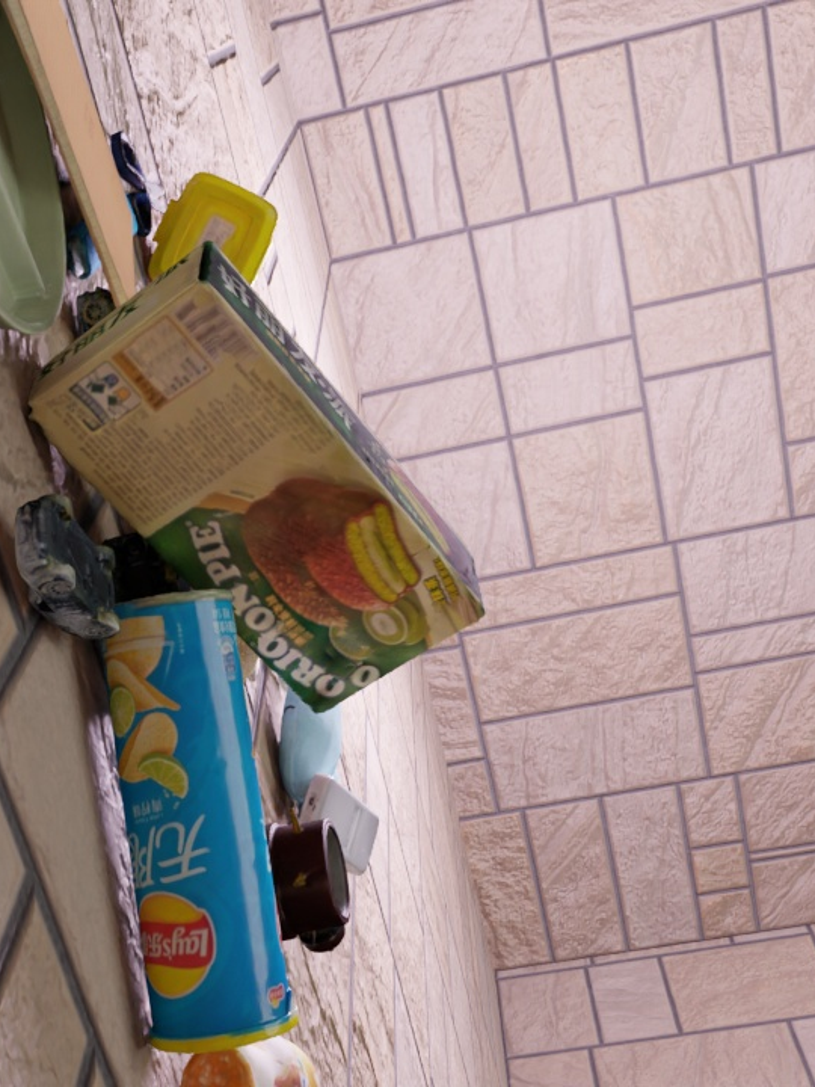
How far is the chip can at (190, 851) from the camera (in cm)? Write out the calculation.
Edges: (161, 596), (225, 1050)
Physical span across the view ≈ 22.2 cm
Apparent span = √((225 - 161)² + (1050 - 596)²) = 458 px
Focal length ≈ 1380 px
Distance = focal length · physical span / apparent span = 1380 · 22.2 / 458 = 66.9 cm
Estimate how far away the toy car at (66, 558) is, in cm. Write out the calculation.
Edges: (42, 496), (100, 640)
Physical span across the view ≈ 7.0 cm
Apparent span = √((100 - 42)² + (640 - 496)²) = 155 px
Distance = focal length · physical span / apparent span = 1380 · 7.0 / 155 = 62.3 cm
